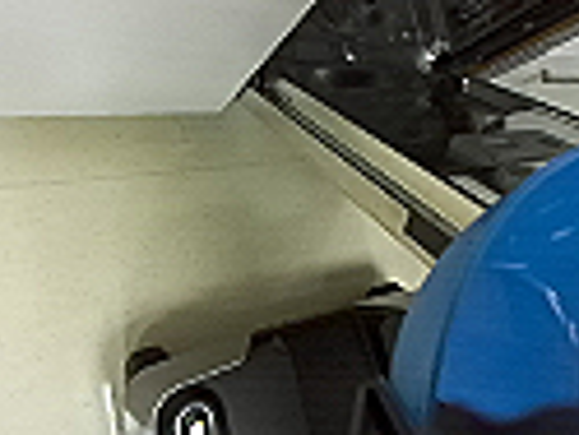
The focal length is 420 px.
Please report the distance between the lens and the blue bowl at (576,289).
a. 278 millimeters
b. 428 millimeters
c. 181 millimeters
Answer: c.
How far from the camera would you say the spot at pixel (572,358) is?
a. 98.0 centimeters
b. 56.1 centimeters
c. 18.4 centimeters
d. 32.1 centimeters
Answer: c.
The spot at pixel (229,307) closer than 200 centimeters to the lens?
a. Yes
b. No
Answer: a.
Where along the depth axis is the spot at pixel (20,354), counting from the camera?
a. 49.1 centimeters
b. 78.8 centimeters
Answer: b.
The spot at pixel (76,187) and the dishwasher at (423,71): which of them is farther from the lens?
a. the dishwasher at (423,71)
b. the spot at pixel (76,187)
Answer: a.
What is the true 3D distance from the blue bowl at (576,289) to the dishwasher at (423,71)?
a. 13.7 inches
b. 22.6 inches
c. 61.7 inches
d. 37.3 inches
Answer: d.
